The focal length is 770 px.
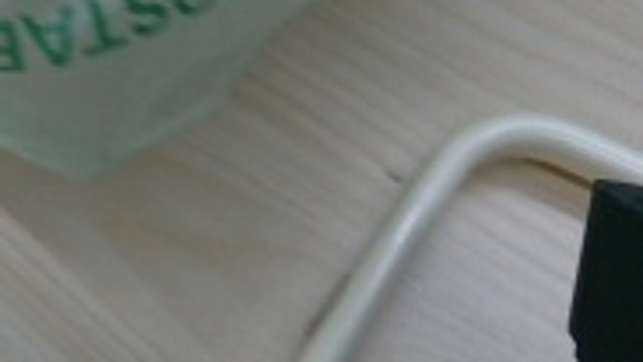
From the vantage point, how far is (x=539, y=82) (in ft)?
0.746

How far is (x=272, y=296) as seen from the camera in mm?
188

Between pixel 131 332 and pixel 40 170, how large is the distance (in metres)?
0.051

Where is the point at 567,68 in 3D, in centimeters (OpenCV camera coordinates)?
(6.8, -3.2, 23.1)

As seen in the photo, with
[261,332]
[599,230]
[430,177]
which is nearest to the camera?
[599,230]

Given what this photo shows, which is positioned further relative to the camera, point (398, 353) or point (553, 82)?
point (553, 82)

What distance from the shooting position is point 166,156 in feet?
0.658

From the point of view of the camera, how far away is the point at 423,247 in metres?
0.200

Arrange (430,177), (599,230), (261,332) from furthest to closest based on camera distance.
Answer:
(430,177) → (261,332) → (599,230)

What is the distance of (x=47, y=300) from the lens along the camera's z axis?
0.587 ft

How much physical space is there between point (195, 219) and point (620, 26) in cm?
13.8

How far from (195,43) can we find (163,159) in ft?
0.281

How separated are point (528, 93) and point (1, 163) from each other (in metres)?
0.146

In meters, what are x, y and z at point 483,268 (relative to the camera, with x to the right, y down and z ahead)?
(0.038, 0.022, 0.199)

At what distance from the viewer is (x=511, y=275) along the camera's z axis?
0.654ft

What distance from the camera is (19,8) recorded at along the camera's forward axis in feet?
0.318

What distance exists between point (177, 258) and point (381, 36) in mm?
90

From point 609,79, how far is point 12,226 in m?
0.169

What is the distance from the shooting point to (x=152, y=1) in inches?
4.14

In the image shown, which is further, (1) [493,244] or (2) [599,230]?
(1) [493,244]

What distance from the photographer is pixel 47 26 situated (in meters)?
0.100

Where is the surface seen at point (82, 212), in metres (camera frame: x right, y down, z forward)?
(-0.062, 0.008, 0.190)

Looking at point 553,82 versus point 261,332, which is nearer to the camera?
point 261,332
